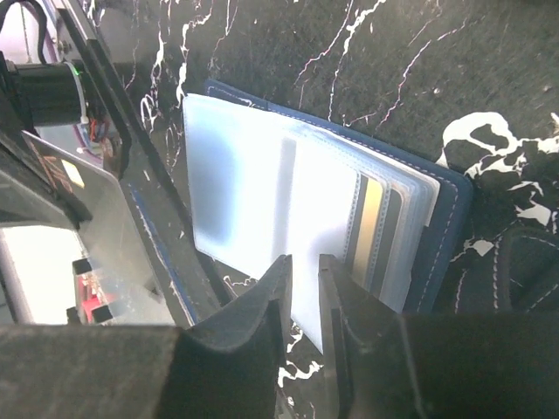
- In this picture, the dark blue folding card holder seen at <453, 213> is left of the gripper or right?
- Right
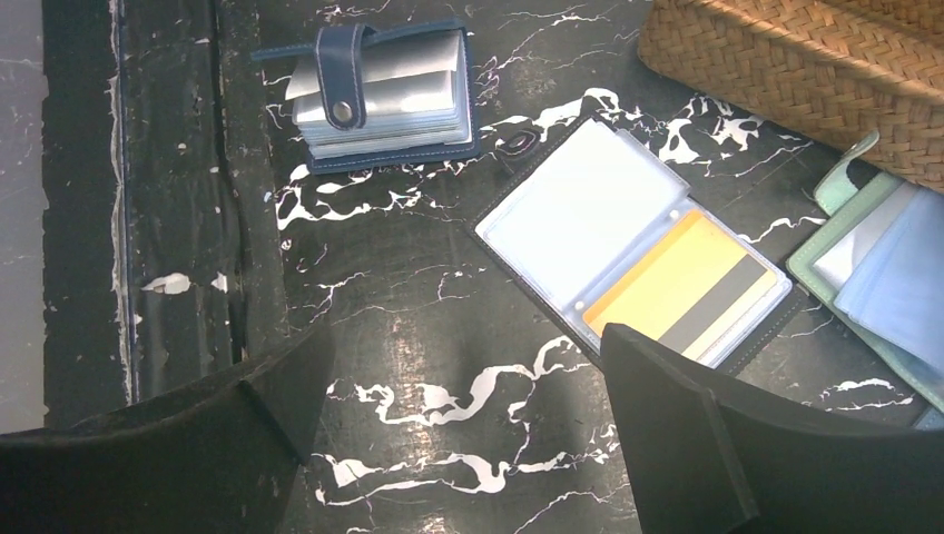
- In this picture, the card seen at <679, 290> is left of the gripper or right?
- Right
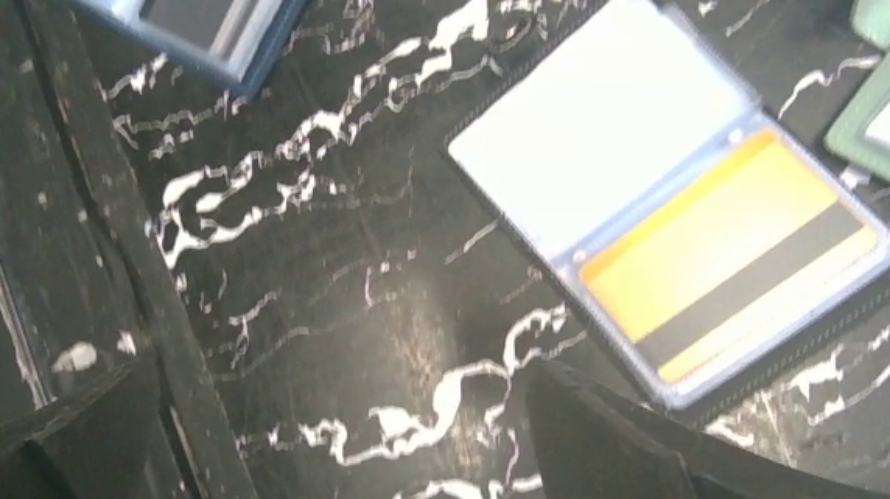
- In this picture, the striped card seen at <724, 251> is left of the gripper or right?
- Right
